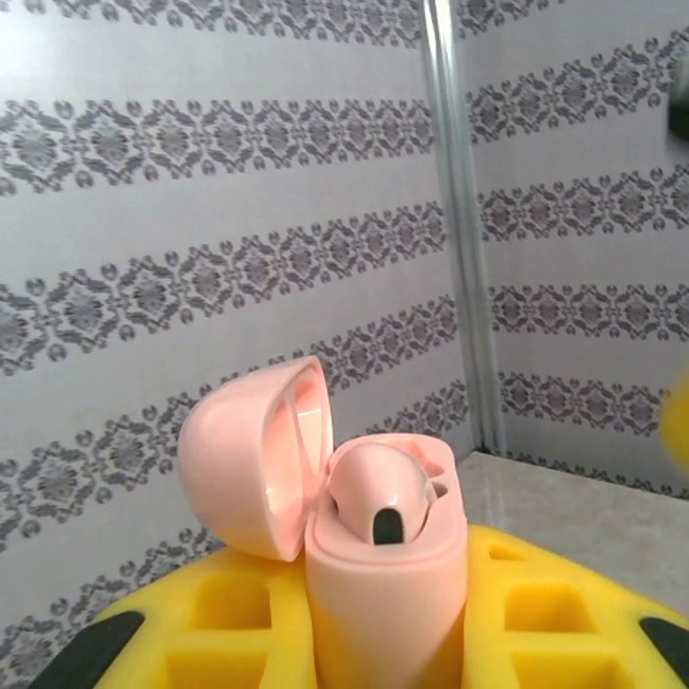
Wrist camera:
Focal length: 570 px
I'd like to know the width of the pinkish-beige earbud at pixel column 382, row 491. (Unit: meters) 0.013 meters
Can you tell how far the lid at pixel column 257, row 438 is from the camera (meters)? 0.064 meters
Let me know the depth of the pinkish-beige earbud at pixel column 382, row 491. (Unit: meters) 0.067 meters
